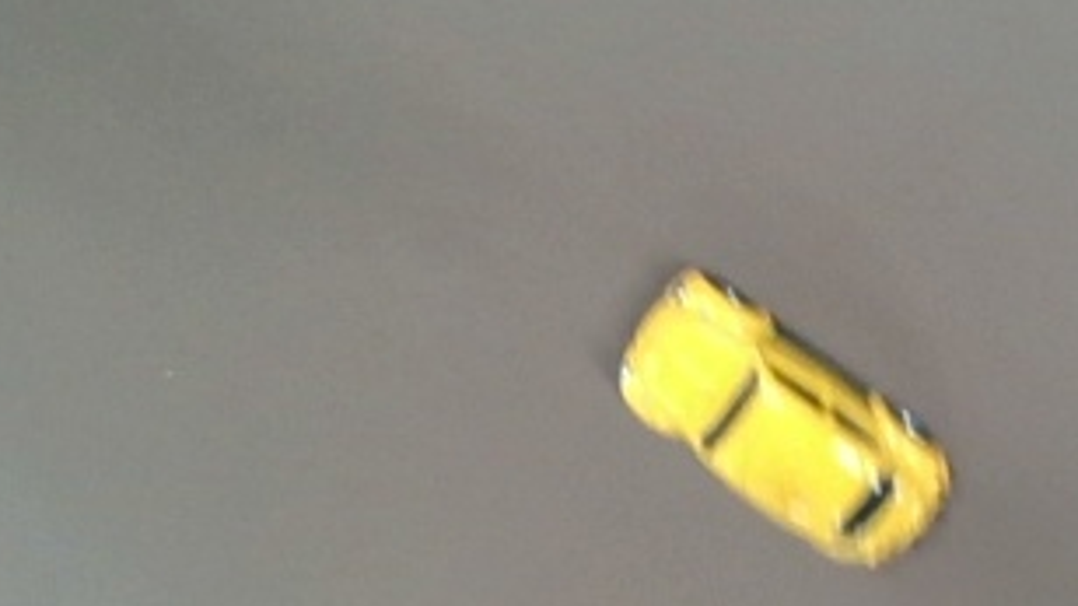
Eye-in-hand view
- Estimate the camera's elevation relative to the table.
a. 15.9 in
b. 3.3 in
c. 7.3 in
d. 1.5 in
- a
